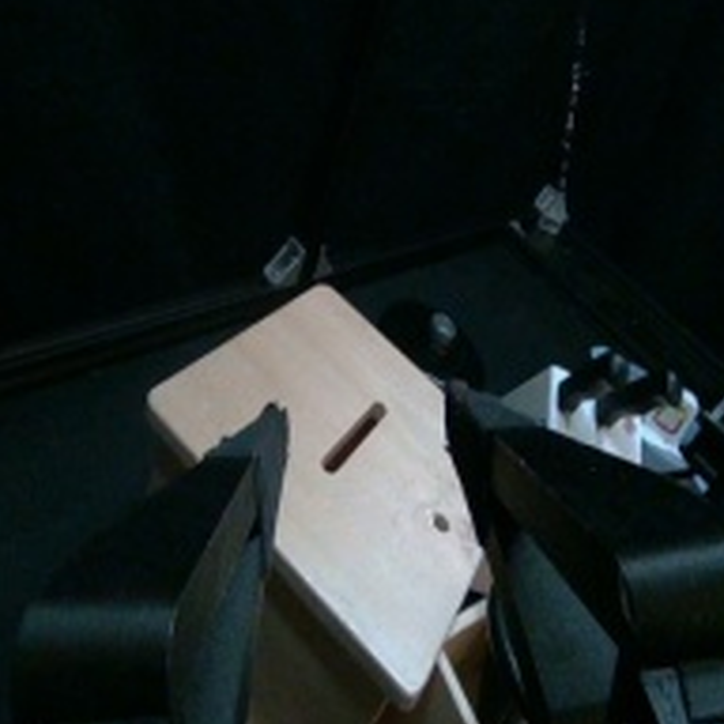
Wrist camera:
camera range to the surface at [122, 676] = 6 cm
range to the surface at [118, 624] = 6 cm
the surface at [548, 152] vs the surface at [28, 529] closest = the surface at [28, 529]
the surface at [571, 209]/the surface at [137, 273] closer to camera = the surface at [137, 273]
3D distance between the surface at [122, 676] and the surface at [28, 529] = 33 cm
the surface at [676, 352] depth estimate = 85 cm
